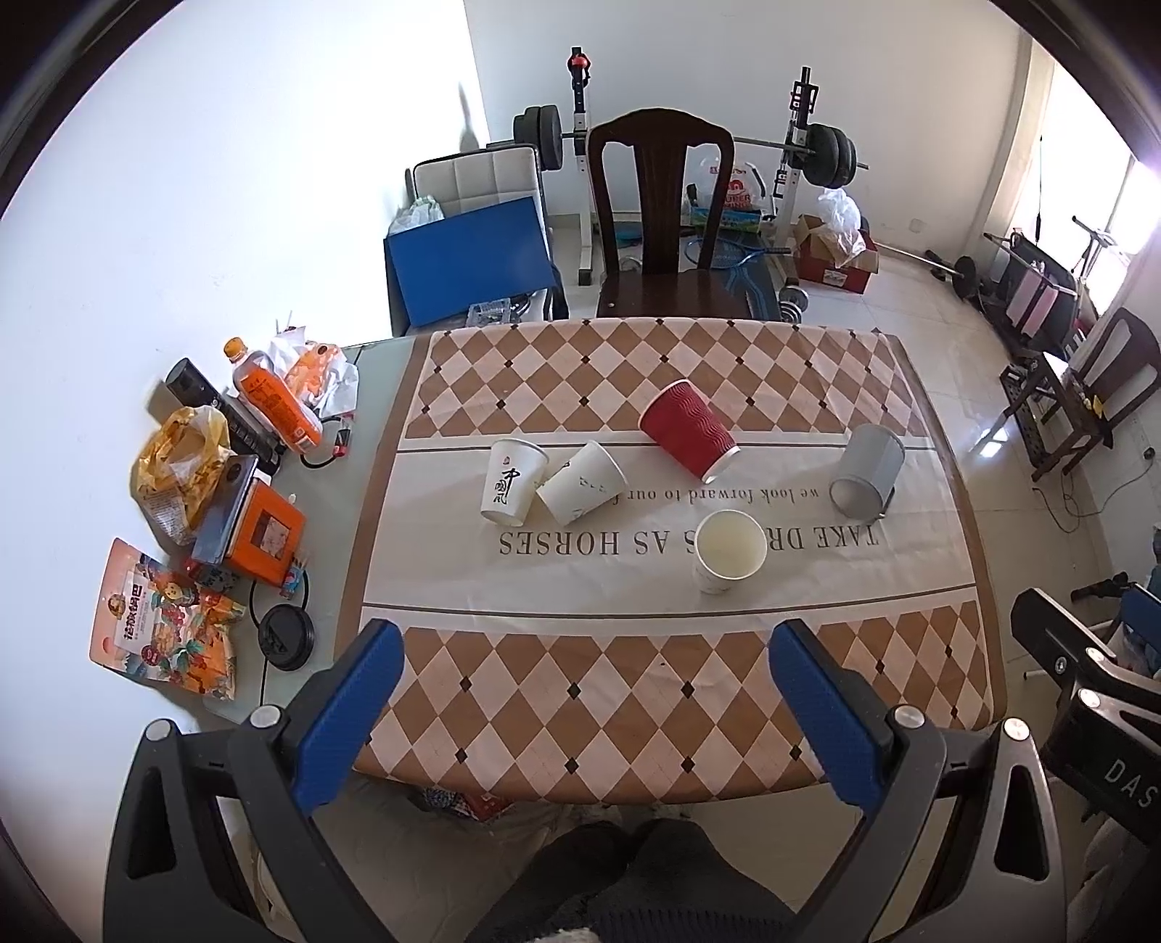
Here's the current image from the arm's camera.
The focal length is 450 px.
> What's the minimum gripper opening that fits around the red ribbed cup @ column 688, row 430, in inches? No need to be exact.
3 in
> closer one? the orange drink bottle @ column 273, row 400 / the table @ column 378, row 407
The orange drink bottle
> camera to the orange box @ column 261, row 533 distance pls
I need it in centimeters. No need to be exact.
49 cm
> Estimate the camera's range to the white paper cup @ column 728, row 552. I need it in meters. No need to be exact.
0.46 m
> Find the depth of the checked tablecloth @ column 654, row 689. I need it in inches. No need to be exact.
18 in
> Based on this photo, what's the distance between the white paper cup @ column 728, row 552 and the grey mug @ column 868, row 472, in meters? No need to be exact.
0.21 m
